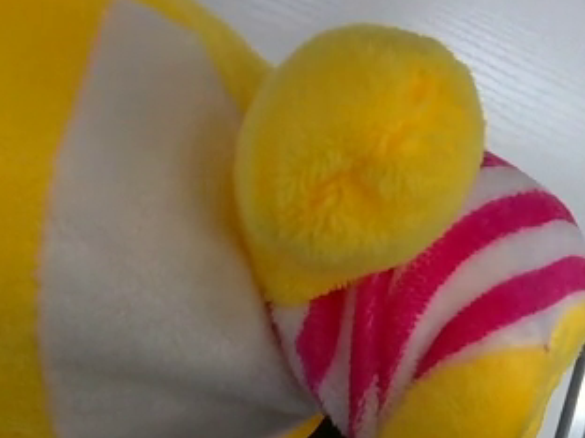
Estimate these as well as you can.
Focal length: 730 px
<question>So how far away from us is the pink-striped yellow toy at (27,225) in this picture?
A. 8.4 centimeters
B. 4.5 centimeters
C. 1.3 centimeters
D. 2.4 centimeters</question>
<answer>A</answer>
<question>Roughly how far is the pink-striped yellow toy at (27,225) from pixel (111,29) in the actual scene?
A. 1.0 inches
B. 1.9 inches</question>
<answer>A</answer>
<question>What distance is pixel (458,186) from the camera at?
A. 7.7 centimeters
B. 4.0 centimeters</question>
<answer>A</answer>
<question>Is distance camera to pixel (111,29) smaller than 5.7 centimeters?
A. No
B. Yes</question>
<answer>A</answer>
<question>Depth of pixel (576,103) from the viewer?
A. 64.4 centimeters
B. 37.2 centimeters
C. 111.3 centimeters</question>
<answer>B</answer>
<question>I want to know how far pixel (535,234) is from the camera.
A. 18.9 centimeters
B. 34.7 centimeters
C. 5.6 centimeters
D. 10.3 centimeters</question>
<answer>D</answer>
